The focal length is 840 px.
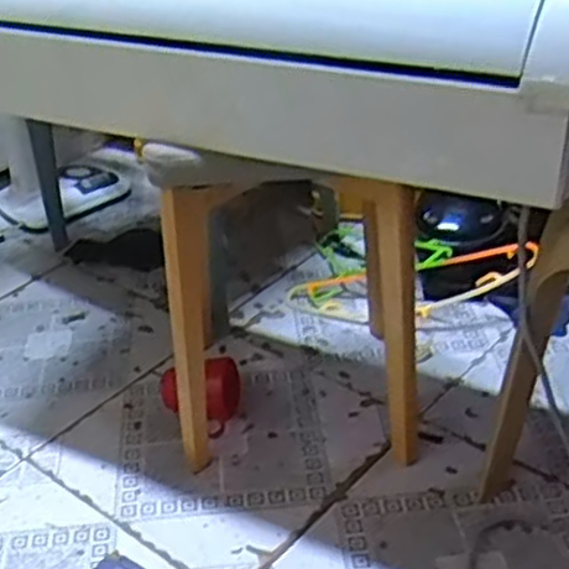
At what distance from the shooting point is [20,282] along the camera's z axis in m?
1.595

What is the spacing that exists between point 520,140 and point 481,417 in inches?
20.63

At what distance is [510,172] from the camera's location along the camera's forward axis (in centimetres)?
79.8

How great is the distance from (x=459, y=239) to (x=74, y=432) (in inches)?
27.83

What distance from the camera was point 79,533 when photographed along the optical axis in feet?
3.397

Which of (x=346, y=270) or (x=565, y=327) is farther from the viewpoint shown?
(x=346, y=270)

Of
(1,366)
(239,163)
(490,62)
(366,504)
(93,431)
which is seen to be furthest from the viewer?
(1,366)

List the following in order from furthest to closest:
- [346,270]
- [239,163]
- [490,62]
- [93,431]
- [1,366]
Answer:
1. [346,270]
2. [1,366]
3. [93,431]
4. [239,163]
5. [490,62]

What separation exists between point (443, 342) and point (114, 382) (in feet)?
1.742

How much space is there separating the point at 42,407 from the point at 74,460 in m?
0.145

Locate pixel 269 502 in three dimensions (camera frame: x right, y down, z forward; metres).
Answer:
(-0.020, 0.286, 1.077)

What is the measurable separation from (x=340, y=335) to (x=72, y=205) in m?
0.765

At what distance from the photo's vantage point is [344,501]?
106.6 centimetres

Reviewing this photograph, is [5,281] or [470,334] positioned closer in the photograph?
[470,334]

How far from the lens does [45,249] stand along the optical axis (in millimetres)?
1699

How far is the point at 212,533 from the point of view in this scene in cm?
102.5

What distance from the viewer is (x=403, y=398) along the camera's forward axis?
1.079m

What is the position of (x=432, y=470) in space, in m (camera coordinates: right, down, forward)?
(0.194, 0.246, 1.106)

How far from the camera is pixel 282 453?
1.151 metres

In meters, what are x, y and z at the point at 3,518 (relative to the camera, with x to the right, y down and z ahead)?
(-0.378, 0.314, 1.072)

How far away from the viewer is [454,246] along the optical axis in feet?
4.655

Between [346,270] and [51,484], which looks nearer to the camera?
[51,484]

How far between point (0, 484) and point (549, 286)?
75.9cm
